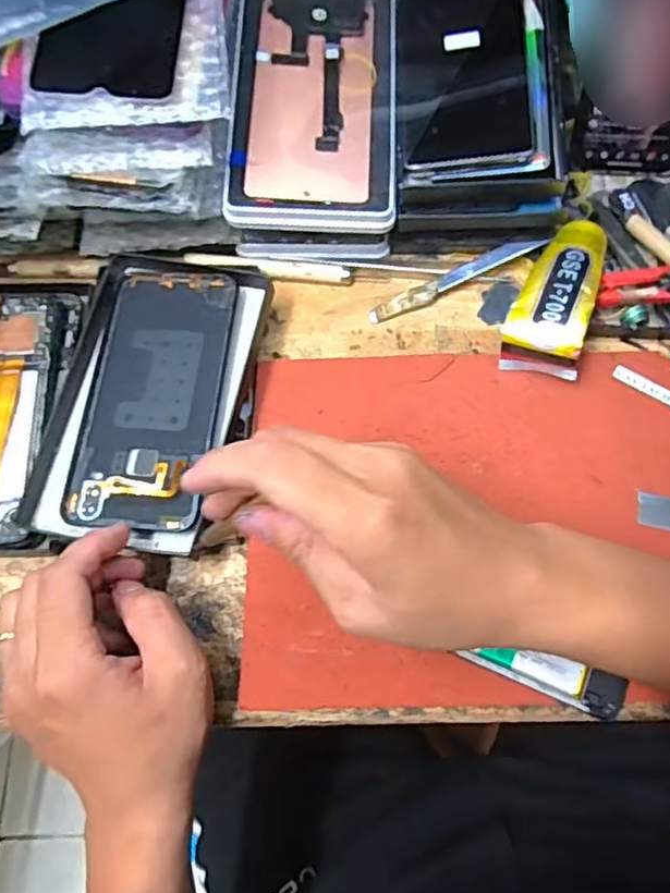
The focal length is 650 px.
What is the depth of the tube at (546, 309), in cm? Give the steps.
Opposite edges: (576, 220), (534, 372)
Physical size ≈ 9.6 cm
Size in pixels = sqrt((576 - 534)^2 + (372 - 220)^2) = 158 px
Depth = focal length * physical size / size in pixels = 650 * 9.6 / 158 = 39.5 cm
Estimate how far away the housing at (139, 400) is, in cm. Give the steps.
Opposite edges: (187, 271), (127, 526)
Physical size ≈ 14.9 cm
Size in pixels = sqrt((187 - 127)^2 + (526 - 271)^2) = 262 px
Depth = focal length * physical size / size in pixels = 650 * 14.9 / 262 = 37.0 cm
